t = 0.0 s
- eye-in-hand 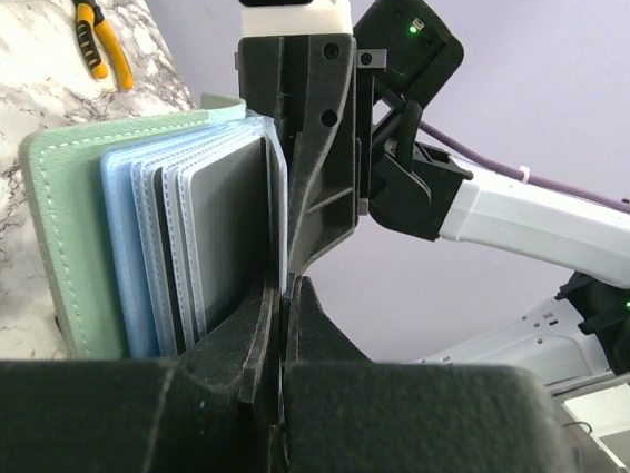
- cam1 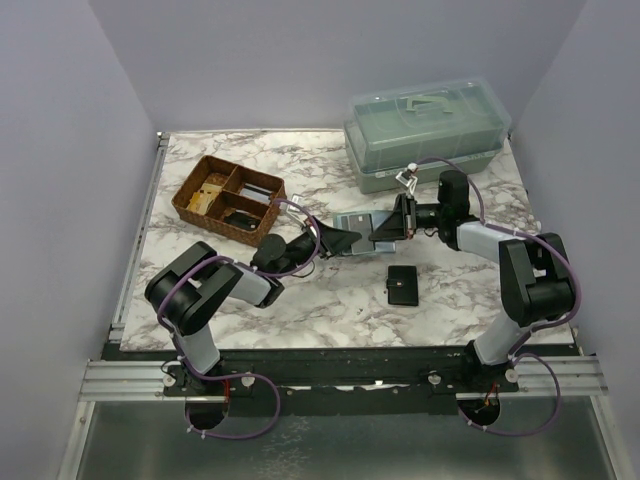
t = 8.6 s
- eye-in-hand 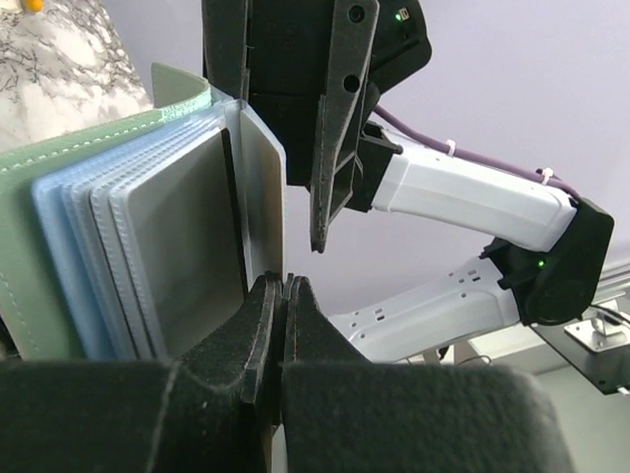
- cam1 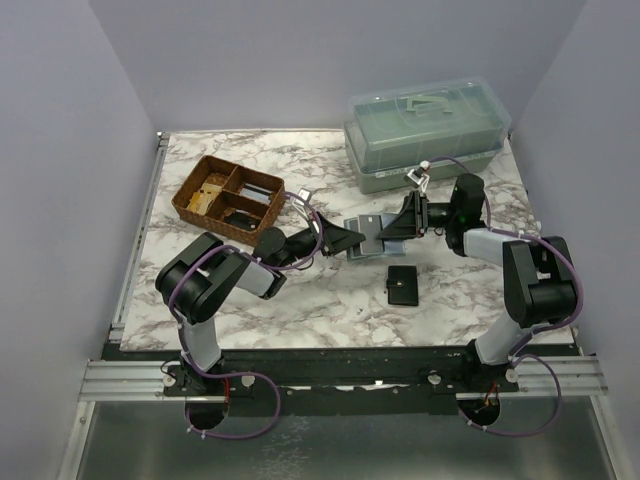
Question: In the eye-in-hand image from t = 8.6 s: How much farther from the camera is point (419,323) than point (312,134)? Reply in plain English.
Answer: About 203 mm further away.

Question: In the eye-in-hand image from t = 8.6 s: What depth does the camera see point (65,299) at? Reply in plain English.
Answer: About 109 mm.

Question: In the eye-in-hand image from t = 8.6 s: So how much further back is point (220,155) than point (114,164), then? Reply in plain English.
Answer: by 38 mm

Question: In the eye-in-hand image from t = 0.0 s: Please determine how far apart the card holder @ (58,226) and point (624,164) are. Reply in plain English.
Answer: I get 754 mm.

